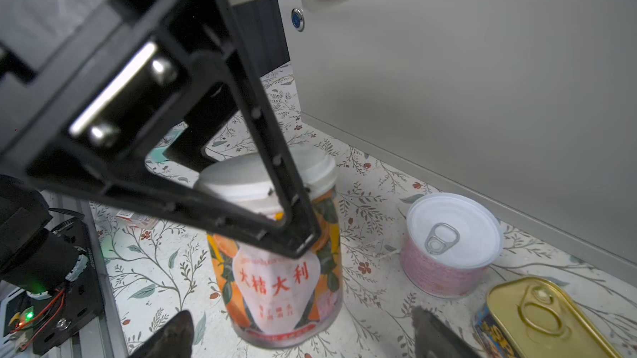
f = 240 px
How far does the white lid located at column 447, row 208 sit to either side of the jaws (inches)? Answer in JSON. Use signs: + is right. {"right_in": 5.4}
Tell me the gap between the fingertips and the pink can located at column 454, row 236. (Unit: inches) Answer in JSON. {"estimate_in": 6.8}
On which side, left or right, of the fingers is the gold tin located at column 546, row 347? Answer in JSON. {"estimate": "right"}
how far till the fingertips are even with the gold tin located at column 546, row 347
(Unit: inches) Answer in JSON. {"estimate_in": 1.3}
